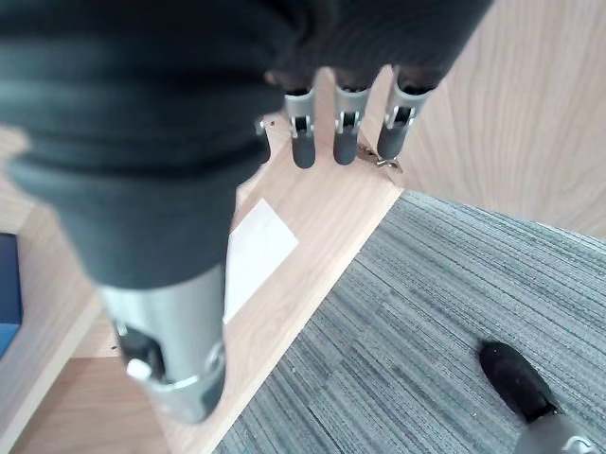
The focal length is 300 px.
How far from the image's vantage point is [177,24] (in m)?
0.045

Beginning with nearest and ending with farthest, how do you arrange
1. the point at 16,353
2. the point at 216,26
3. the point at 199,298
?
1. the point at 216,26
2. the point at 199,298
3. the point at 16,353

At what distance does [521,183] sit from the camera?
16.61 inches

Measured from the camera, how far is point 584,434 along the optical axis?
1.384 feet

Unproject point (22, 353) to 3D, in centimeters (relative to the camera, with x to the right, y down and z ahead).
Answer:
(-32.3, 13.6, 36.2)

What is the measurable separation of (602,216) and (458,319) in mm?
257

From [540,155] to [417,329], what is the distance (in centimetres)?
35.0

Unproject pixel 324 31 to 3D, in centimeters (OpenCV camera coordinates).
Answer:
(0.8, -4.6, 6.6)

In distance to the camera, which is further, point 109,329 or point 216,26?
point 109,329

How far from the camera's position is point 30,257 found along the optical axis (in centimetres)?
42.8

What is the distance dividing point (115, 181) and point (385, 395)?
622 mm

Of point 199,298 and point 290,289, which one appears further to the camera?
point 290,289

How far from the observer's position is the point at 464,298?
0.550m

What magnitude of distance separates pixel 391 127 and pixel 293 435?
2.128ft

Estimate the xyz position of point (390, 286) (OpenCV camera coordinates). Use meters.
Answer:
(0.209, 0.092, 0.612)

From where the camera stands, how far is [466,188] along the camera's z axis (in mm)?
531

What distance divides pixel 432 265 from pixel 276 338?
0.356 m

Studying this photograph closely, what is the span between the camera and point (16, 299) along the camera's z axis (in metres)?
0.400

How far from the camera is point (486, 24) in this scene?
24.5cm

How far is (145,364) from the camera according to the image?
0.078m

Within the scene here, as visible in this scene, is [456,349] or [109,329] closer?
[456,349]

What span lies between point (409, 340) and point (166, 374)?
572 mm

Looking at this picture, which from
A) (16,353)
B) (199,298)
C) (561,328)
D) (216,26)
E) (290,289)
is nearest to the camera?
(216,26)
